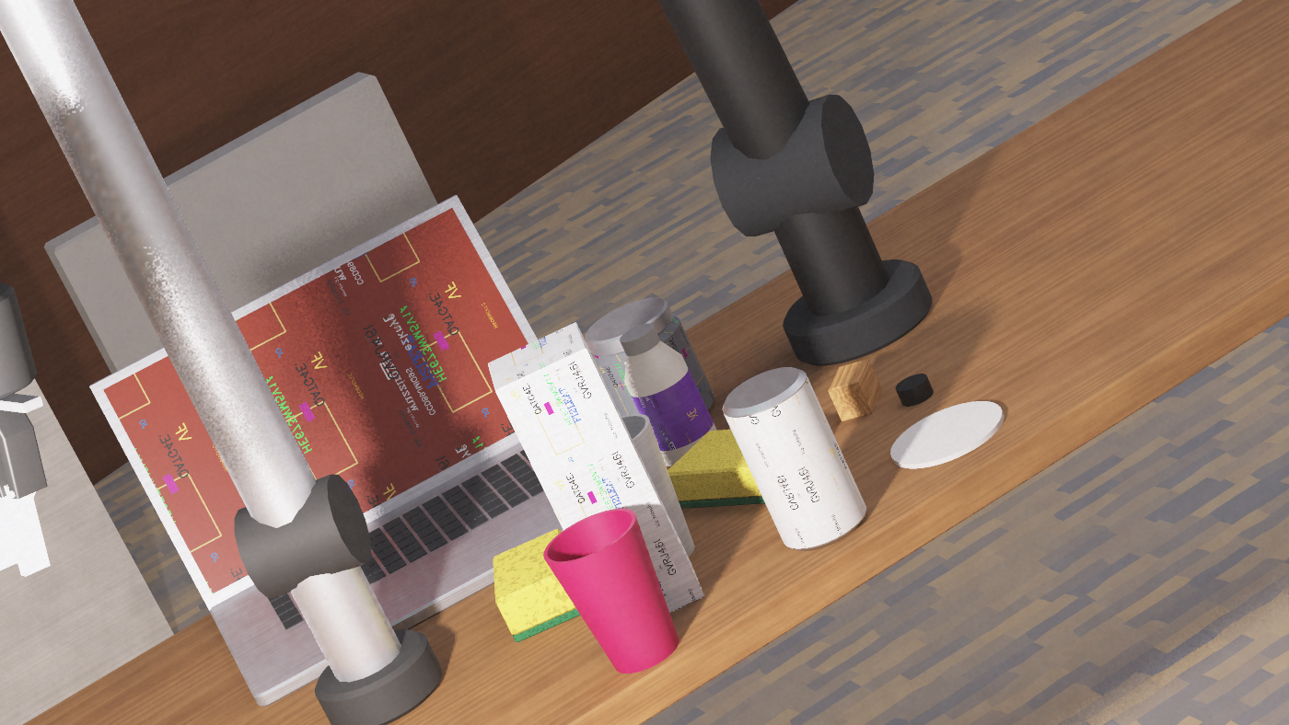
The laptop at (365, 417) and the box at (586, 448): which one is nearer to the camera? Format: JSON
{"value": "box"}
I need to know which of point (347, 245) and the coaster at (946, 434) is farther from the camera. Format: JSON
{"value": "point (347, 245)"}
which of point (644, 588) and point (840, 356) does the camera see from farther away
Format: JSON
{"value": "point (840, 356)"}
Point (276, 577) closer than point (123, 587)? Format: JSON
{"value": true}
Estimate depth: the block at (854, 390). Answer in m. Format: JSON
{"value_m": 2.47}
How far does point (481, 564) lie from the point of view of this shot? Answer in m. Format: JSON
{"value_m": 2.50}
